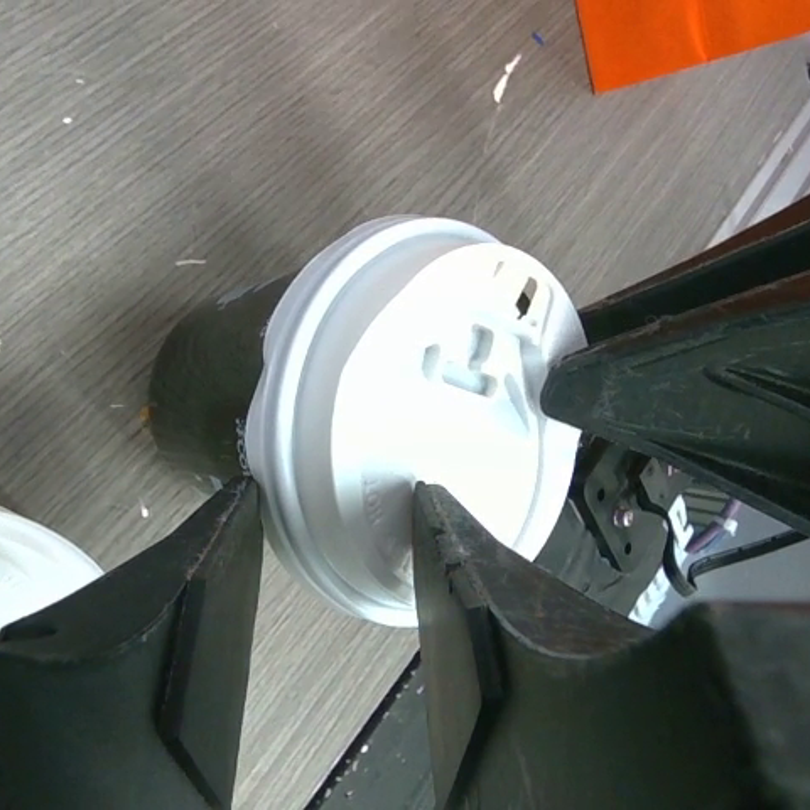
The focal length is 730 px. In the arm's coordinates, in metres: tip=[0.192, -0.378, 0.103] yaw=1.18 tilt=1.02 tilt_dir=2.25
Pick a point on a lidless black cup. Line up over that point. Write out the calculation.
Lidless black cup: at (210, 355)
Going straight down, the gripper lands at: (333, 497)
Error right in the image ≈ -0.002 m
Error up in the image ≈ 0.031 m
Image right, in the arm's axes = (cos(yaw), sin(yaw)) = (cos(1.18), sin(1.18)) = (0.381, 0.925)
Image up, in the arm's axes = (-sin(yaw), cos(yaw)) = (-0.925, 0.381)
Move = error right · image right + error up · image up = -0.002 · (0.381, 0.925) + 0.031 · (-0.925, 0.381) = (-0.029, 0.010) m
Target = tip + move = (0.192, -0.378) + (-0.029, 0.010) = (0.163, -0.368) m
Length of the move = √((-0.029)² + 0.010²) = 0.031 m
Lined up already (within 0.02 m)? 0.031 ≥ 0.02, so no
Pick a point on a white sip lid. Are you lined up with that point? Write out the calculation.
White sip lid: at (427, 319)
Going straight down, the gripper lands at: (333, 497)
Error right in the image ≈ 0.010 m
Error up in the image ≈ 0.036 m
Image right, in the arm's axes = (cos(yaw), sin(yaw)) = (cos(1.18), sin(1.18)) = (0.381, 0.925)
Image up, in the arm's axes = (-sin(yaw), cos(yaw)) = (-0.925, 0.381)
Move = error right · image right + error up · image up = 0.010 · (0.381, 0.925) + 0.036 · (-0.925, 0.381) = (-0.029, 0.023) m
Target = tip + move = (0.192, -0.378) + (-0.029, 0.023) = (0.163, -0.355) m
Length of the move = √((-0.029)² + 0.023²) = 0.037 m
Lined up (within 0.02 m)? 0.037 ≥ 0.02, so no
